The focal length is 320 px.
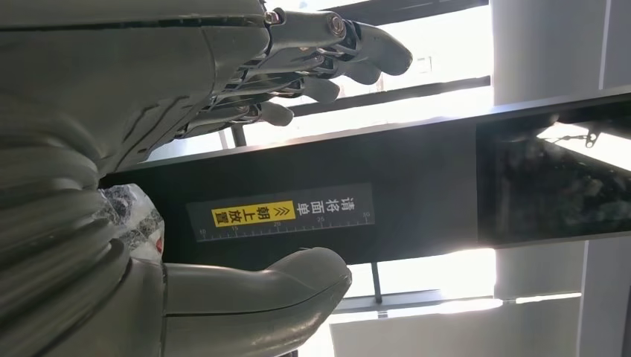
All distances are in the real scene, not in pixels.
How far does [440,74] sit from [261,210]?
1.912 metres

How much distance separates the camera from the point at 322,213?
33.6 centimetres

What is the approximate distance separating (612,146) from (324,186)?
0.266m

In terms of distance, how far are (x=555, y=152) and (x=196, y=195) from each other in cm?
36.0

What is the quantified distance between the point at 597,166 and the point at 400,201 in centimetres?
18.2

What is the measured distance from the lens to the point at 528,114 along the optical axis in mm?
283

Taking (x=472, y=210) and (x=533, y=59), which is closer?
(x=472, y=210)

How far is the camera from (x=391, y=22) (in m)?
1.905

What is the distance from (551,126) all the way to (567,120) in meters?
0.014

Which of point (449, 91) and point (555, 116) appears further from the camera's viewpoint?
point (449, 91)

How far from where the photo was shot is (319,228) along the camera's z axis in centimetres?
34.2

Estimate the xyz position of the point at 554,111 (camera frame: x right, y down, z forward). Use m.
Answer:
(0.210, -0.062, 0.281)

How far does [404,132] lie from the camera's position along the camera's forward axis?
0.299 meters

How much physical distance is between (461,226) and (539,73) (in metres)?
1.793

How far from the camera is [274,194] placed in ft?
1.102

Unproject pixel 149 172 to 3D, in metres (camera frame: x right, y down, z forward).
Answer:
(-0.184, -0.009, 0.350)

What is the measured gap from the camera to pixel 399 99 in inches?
79.69

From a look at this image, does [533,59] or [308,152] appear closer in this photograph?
[308,152]

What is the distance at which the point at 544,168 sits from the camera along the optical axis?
298 millimetres

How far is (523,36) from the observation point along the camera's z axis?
164.3 centimetres

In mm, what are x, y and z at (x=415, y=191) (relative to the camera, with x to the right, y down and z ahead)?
(97, 10, 317)
